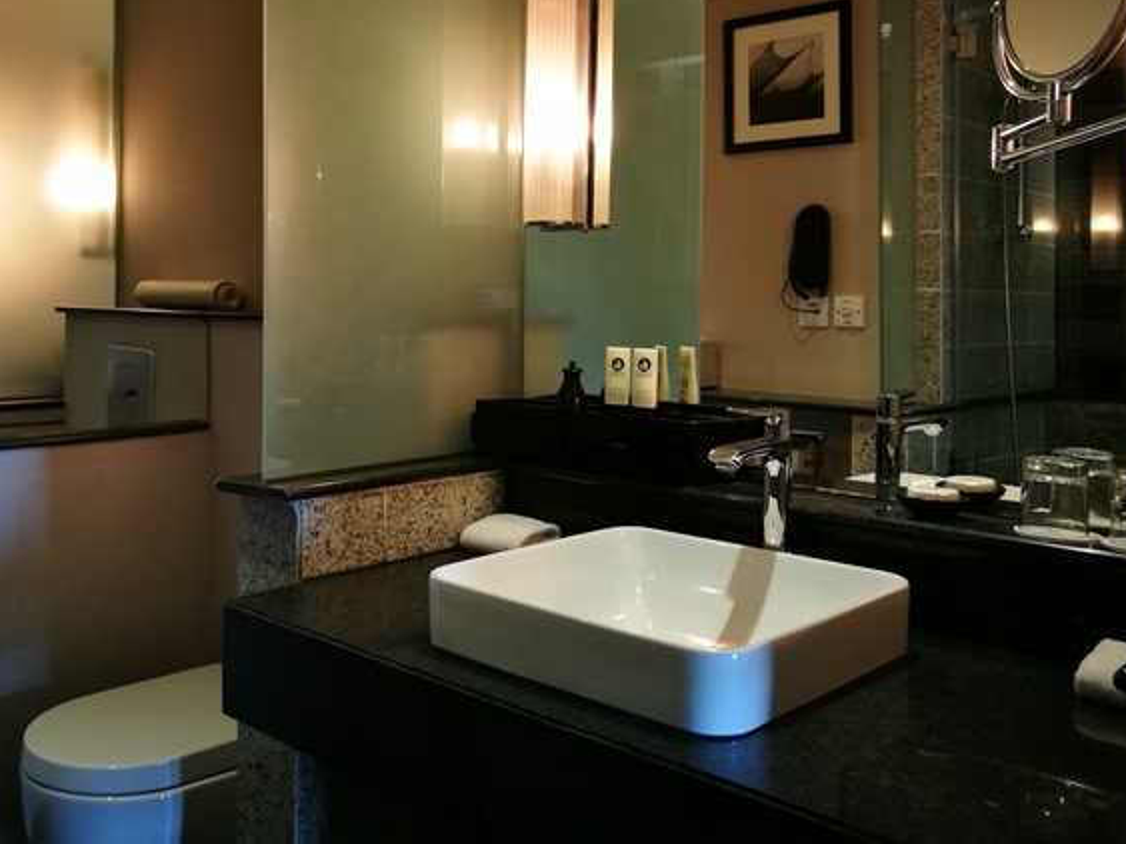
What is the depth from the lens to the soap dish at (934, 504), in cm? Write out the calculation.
Edge pixels: (899, 500), (962, 500)
Real size across the view ≈ 8.2 cm
Size in the image = 962 - 899 = 63 px
Focal length ≈ 1120 px
Depth = focal length · real size / size in the image = 1120 · 8.2 / 63 = 145.8 cm
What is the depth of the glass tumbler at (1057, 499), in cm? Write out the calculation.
Edge pixels: (1052, 455), (1052, 542)
Real size across the view ≈ 10.5 cm
Size in the image = 542 - 455 = 87 px
Depth = focal length · real size / size in the image = 1120 · 10.5 / 87 = 135.2 cm
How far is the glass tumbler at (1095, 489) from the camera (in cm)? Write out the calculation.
Edge pixels: (1063, 447), (1106, 532)
Real size across the view ≈ 12.1 cm
Size in the image = √((1106 - 1063)² + (532 - 447)²) = 95 px
Depth = focal length · real size / size in the image = 1120 · 12.1 / 95 = 142.7 cm
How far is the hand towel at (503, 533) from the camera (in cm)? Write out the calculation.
Edge pixels: (459, 545), (555, 524)
Real size across the view ≈ 16.0 cm
Size in the image = √((555 - 459)² + (545 - 524)²) = 98 px
Depth = focal length · real size / size in the image = 1120 · 16.0 / 98 = 182.9 cm
